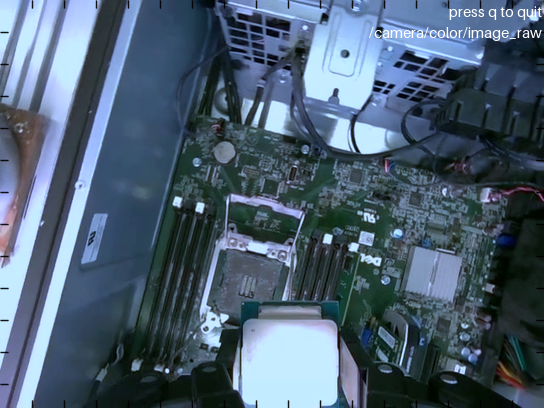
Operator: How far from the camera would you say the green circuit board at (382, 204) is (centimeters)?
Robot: 31.0
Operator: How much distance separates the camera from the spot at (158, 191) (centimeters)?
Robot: 28.5
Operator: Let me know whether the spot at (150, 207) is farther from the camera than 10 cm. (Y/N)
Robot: Y.
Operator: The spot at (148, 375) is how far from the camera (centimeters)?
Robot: 10.5
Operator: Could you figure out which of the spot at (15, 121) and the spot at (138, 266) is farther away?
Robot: spot at (15, 121)
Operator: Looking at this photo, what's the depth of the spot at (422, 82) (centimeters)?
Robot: 28.0
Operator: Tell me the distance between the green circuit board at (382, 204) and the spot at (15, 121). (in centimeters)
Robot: 36.1
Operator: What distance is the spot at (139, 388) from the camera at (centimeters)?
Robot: 9.8
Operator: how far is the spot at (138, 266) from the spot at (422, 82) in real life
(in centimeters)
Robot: 28.3
